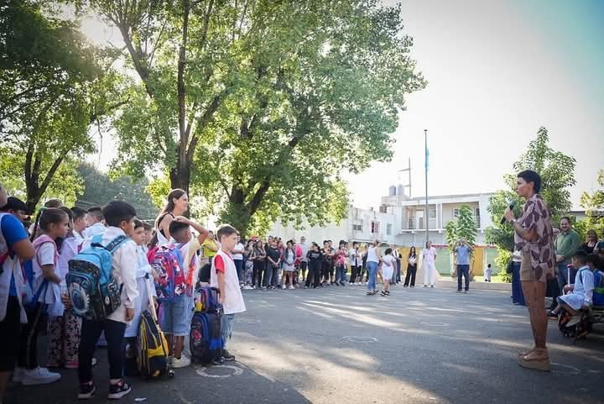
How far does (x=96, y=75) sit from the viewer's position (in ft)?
58.1

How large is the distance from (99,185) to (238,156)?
41.6 meters

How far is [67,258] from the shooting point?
19.3 ft

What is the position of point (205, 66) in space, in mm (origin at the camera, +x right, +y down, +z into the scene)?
(-3633, -5108, 17547)

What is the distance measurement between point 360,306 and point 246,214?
13306mm

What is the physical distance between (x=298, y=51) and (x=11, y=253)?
17711 millimetres

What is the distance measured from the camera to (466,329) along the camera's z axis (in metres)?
8.60

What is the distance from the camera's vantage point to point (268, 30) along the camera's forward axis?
19.0m

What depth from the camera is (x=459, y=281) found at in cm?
1922

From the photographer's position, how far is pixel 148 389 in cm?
466

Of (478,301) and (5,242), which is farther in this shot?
(478,301)

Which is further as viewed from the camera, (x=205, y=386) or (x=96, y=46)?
(x=96, y=46)

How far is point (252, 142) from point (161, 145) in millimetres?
5573

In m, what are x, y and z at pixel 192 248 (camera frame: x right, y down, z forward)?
(-1.33, 0.56, 5.62)

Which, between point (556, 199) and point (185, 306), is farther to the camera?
point (556, 199)

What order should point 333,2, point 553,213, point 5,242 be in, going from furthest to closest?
point 553,213 > point 333,2 > point 5,242

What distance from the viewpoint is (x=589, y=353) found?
6.57 metres

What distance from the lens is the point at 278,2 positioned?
18.8 m

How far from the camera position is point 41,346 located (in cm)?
686

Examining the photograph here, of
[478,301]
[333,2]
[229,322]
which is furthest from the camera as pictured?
[333,2]

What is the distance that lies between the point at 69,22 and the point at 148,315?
16.7m

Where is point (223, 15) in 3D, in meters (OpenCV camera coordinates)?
(-3.38, -8.03, 20.02)

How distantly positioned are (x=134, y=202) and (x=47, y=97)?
4979 cm
